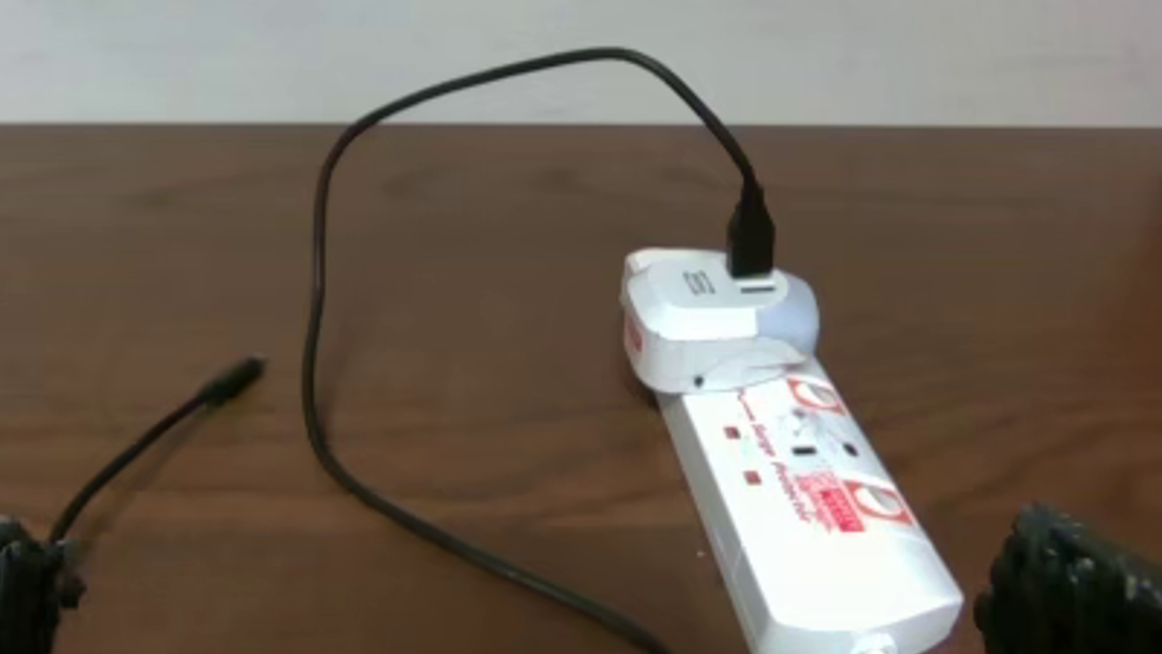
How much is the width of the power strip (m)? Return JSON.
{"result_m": 0.064}
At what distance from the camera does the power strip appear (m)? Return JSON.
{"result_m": 0.274}
